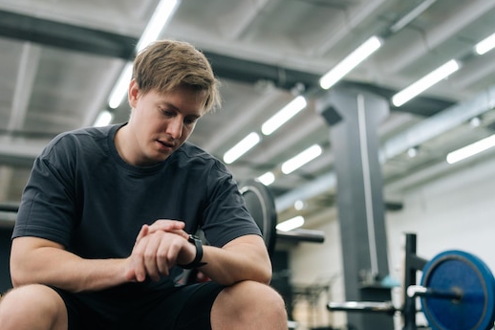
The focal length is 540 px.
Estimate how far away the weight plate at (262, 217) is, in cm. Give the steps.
Edges: (242, 185), (274, 250)
Actual size ≈ 19.4 cm
Size in the image = √((274 - 242)² + (250 - 185)²) = 72 px
Depth = focal length × actual size / size in the image = 540 × 19.4 / 72 = 145.5 cm
